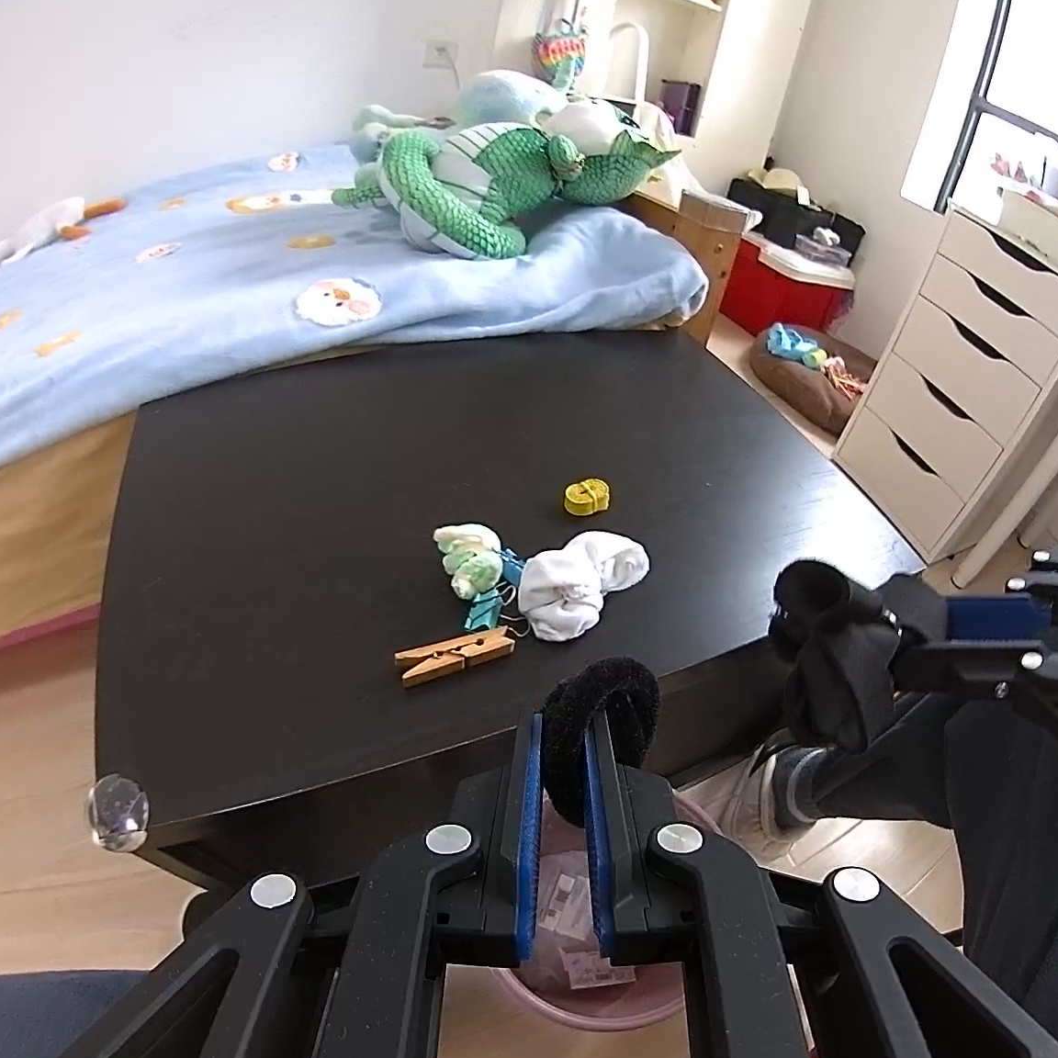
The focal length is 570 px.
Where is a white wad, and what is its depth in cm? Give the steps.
Pixel: (579, 580)
Edges: (522, 613), (646, 551)
Size in the image = √((646 - 522)² + (613 - 551)²) = 139 px
Physical size ≈ 7.7 cm
Depth = focal length · physical size / size in the image = 570 · 7.7 / 139 = 31.6 cm
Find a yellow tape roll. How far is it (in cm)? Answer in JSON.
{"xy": [588, 498], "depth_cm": 36.6}
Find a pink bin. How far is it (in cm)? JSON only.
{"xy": [583, 998], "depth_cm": 44.2}
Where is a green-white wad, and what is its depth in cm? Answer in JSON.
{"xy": [468, 557], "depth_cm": 30.2}
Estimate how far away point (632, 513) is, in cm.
38.0
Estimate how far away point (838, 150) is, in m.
1.253
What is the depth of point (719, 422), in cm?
48.1
